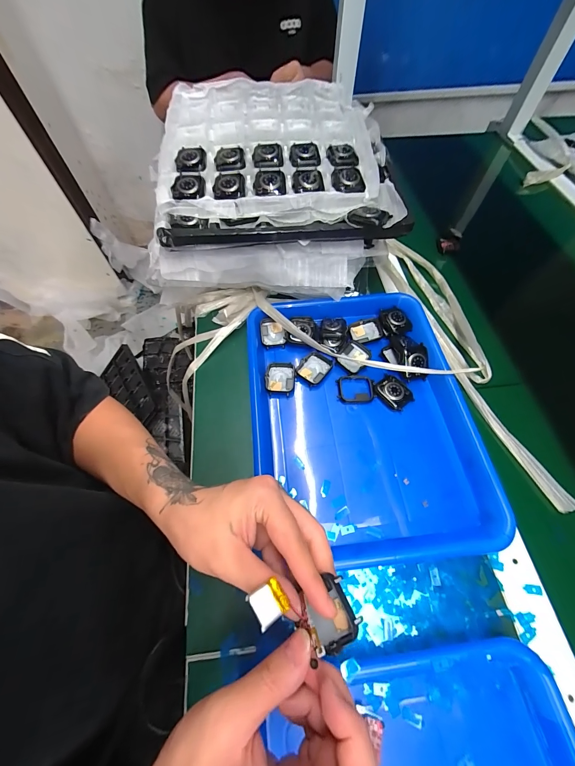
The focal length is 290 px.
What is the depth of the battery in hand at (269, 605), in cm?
18.0
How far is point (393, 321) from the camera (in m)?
0.415
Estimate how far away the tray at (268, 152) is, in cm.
41.6
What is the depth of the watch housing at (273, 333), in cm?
42.2
